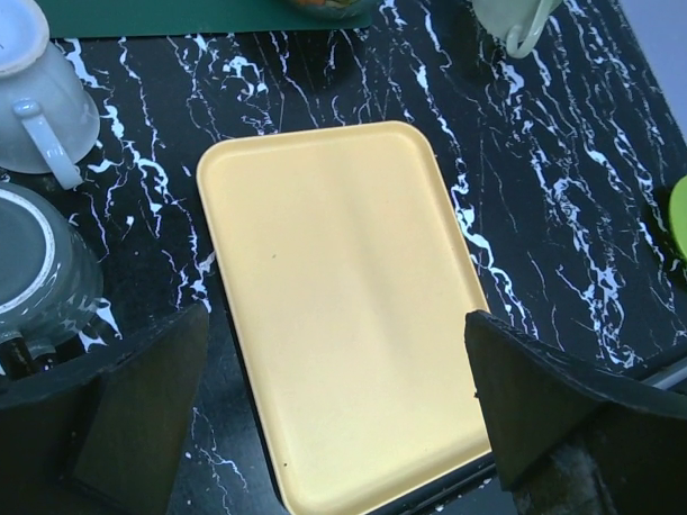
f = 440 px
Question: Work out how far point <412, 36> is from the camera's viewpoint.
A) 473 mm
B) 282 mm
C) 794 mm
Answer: A

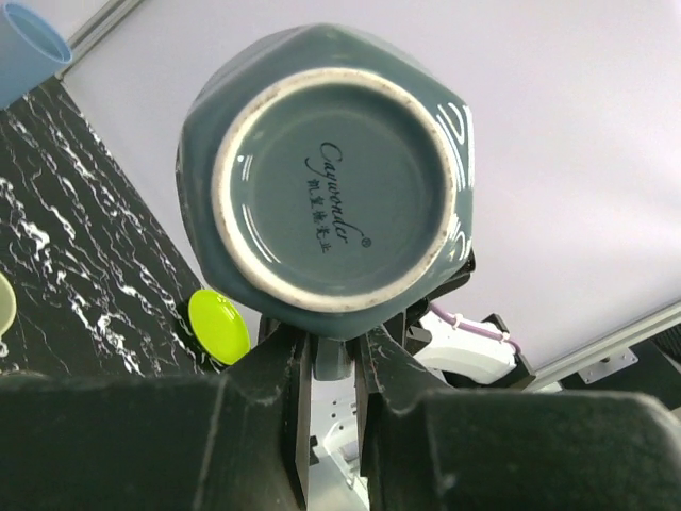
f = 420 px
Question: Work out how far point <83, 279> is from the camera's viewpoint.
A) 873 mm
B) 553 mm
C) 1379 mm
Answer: B

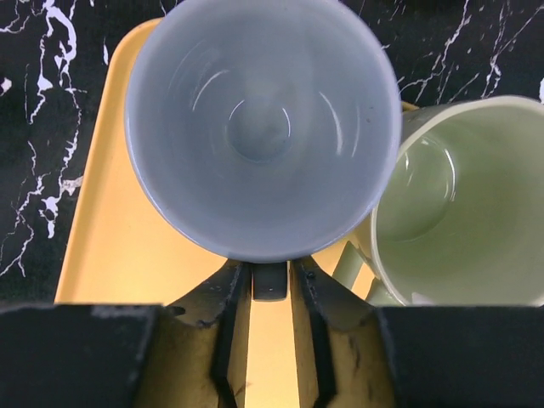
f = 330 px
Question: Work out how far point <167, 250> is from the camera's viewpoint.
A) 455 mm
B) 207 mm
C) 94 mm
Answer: B

